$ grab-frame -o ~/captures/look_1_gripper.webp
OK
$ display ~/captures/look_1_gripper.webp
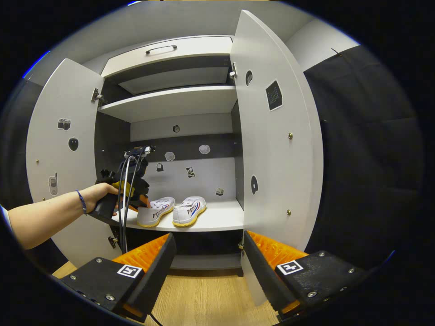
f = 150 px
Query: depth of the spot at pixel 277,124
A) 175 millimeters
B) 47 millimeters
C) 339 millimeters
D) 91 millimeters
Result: A
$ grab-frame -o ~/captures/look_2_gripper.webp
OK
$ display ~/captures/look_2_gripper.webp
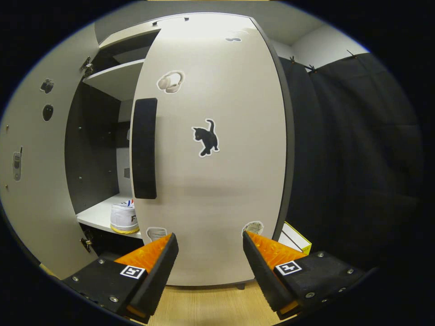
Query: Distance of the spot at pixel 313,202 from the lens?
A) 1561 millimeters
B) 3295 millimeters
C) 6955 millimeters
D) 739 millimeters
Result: D
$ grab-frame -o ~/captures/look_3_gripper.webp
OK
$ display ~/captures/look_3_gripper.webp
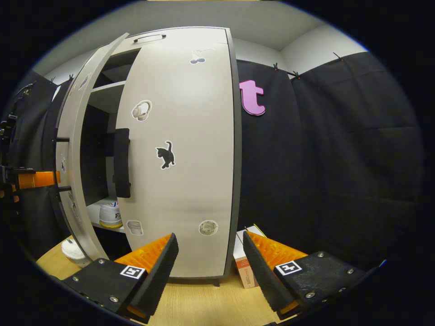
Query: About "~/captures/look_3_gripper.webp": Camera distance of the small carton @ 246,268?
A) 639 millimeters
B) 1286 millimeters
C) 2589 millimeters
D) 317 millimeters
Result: D
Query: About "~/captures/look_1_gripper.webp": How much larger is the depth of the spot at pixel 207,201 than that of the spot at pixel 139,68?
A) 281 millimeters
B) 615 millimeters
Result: A
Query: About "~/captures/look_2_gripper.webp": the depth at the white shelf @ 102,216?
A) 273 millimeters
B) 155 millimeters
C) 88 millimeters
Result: A
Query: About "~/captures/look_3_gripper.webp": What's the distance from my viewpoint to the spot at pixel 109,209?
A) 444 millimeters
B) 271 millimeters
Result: B
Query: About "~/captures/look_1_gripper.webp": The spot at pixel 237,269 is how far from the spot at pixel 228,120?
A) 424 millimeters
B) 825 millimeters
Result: B
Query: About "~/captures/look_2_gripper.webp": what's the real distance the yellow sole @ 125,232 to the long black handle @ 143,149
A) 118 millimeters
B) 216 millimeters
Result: B
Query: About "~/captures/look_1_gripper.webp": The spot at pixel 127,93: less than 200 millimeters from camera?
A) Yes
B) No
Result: B
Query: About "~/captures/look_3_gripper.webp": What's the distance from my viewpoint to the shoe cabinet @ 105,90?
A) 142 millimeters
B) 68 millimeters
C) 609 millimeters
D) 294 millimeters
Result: D
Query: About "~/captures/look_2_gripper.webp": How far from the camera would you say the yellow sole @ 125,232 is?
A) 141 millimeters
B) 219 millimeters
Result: B
